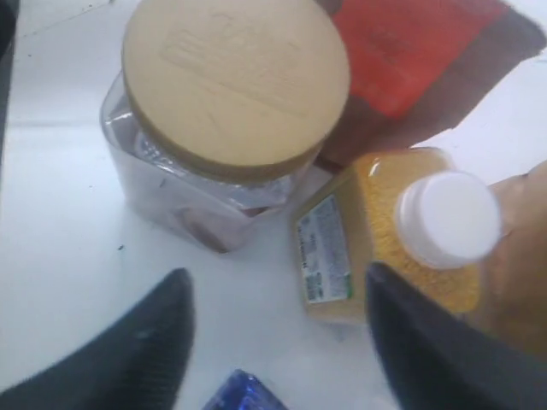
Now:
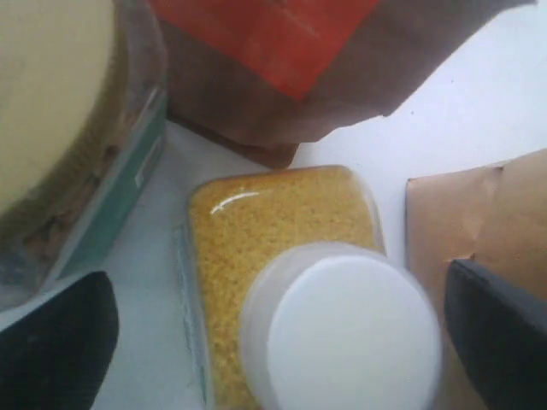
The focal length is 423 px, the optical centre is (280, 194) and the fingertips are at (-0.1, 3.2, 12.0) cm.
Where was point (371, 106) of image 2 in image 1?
[442, 122]
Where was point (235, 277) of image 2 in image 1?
[384, 200]
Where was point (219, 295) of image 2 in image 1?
[376, 209]
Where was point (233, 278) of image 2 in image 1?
[383, 201]
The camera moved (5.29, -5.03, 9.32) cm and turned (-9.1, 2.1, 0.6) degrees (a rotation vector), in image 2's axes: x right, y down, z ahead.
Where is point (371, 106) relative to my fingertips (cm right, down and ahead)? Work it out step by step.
Match in image 1: (442, 122)
Lens distortion: too large to triangulate
Depth by eye: about 14.7 cm
Right of the camera = (x - centre x) * depth / focal length = (371 - 280) * 14.7 / 423 = 3.2 cm
Down from the camera = (y - centre y) * depth / focal length = (106 - 194) * 14.7 / 423 = -3.1 cm
From the fingertips = (right, down, depth) - fingertips = (3.2, -3.1, 14.7) - (-0.1, 3.2, 12.0) = (3.3, -6.3, 2.7) cm
If I closed now, would that point be between the fingertips? no
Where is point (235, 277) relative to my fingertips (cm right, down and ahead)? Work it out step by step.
Match in image 1: (384, 200)
Lens distortion: small
Without the rotation = (384, 200) rotated by (9.1, -2.1, -0.6) degrees = (368, 132)
Disparity in y = 132 - 277 = -145 px
Pixels from centre = 132 - 194 = -62 px
Depth = (focal length * move down - pixels from centre * move ahead) / disparity = (423 * (-5.03) - (-62) * 9.32) / (-145) = (-2127.69 - (-577.84)) / (-145) = -1549.85 / (-145) = 10.7 cm
Right of the camera = (x - centre x) * depth / focal length = (235 - 280) * 10.7 / 423 = -1.1 cm
Down from the camera = (y - centre y) * depth / focal length = (277 - 194) * 10.7 / 423 = 2.1 cm
From the fingertips = (right, down, depth) - fingertips = (-1.1, 2.1, 10.7) - (-0.1, 3.2, 12.0) = (-1.0, -1.1, -1.3) cm
If I closed now, would that point be between the fingertips? maybe
